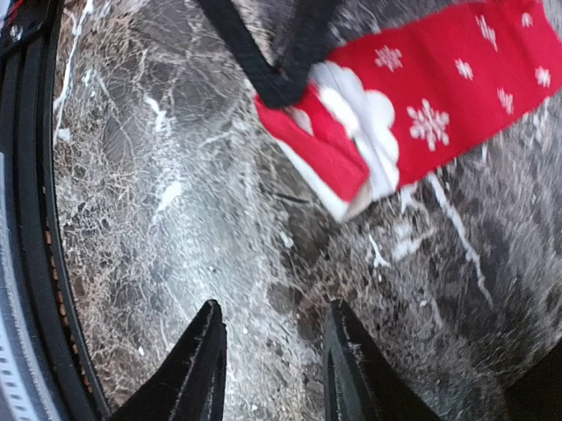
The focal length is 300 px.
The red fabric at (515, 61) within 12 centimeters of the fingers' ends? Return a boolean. False
